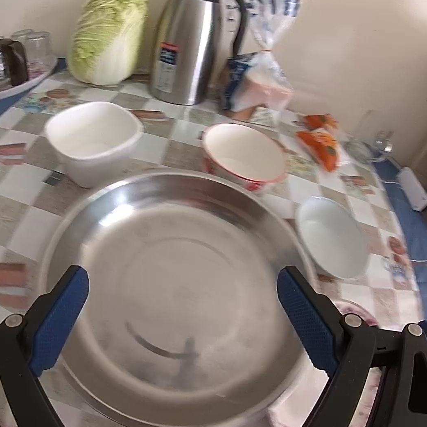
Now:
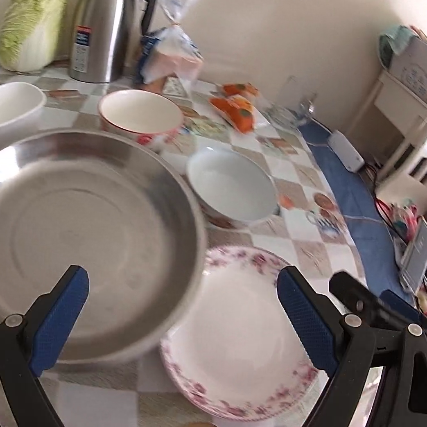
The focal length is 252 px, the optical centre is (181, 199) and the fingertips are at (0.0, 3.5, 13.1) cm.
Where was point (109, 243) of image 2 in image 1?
[223, 300]
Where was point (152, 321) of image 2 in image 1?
[269, 383]
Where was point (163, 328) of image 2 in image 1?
[278, 391]
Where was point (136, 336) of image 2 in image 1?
[256, 398]
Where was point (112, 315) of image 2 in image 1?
[227, 374]
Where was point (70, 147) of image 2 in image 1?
[178, 190]
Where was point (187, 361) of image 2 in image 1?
[288, 416]
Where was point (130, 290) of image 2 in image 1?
[245, 349]
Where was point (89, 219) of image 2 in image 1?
[201, 273]
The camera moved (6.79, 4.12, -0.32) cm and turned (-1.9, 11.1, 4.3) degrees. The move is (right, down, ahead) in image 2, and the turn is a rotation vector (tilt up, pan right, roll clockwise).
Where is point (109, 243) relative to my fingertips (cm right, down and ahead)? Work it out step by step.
Same point in image 1: (223, 300)
Lens distortion: too large to triangulate
Depth by eye ≈ 21.7 cm
Right of the camera ≈ -6.5 cm
Down from the camera ≈ 4.0 cm
Offset = (right, down, depth) - fingertips = (-6.5, 4.0, 21.7) - (0.0, 3.5, 13.1) = (-6.5, 0.5, 8.6) cm
Between the fingers? no
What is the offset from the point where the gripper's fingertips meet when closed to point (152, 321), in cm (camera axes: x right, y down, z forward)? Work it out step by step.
Same point in image 1: (269, 383)
Lens distortion: too large to triangulate
Depth by eye ≈ 16.4 cm
Right of the camera ≈ -2.1 cm
Down from the camera ≈ 8.7 cm
Offset = (right, down, depth) - fingertips = (-2.1, 8.7, 16.4) - (0.0, 3.5, 13.1) = (-2.1, 5.2, 3.3) cm
Between the fingers? no
